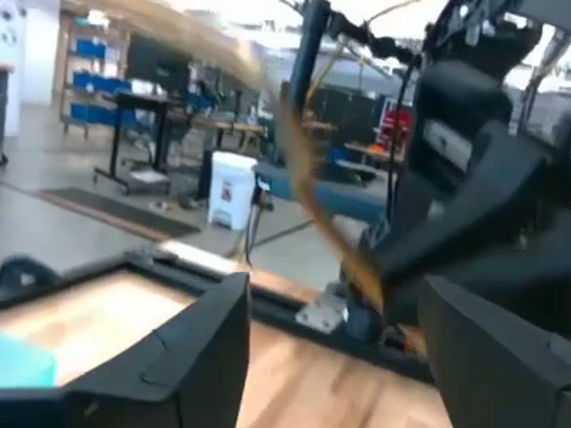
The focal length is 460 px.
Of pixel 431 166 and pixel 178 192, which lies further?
pixel 178 192

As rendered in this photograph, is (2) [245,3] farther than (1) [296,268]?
Yes

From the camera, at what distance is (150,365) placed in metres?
0.064

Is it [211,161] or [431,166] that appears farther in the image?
[211,161]

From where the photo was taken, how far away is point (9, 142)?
5390 mm

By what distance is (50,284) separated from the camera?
58.0 centimetres

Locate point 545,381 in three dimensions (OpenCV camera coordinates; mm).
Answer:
(35, 22, 60)

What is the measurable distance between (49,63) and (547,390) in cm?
689.7

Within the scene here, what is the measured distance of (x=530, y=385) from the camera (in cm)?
6.4

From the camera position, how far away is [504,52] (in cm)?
44.3

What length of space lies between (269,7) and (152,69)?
156.3cm

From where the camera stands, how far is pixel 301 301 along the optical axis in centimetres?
69.1

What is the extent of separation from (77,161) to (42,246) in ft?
8.737

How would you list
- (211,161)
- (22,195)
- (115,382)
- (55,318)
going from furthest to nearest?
1. (211,161)
2. (22,195)
3. (55,318)
4. (115,382)

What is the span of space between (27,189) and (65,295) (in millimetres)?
3891

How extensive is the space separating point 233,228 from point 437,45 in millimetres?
3796

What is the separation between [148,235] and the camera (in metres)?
3.506

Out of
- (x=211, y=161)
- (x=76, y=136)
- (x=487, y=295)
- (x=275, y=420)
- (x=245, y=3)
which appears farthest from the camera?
(x=76, y=136)

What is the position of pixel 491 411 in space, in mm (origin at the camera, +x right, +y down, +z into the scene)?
(34, 32, 75)

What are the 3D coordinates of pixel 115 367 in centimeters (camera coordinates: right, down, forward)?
(-2.3, 2.1, 6.4)

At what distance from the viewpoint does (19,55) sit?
556.8 centimetres

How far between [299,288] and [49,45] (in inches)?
249.78

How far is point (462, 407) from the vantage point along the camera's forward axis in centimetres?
8.4
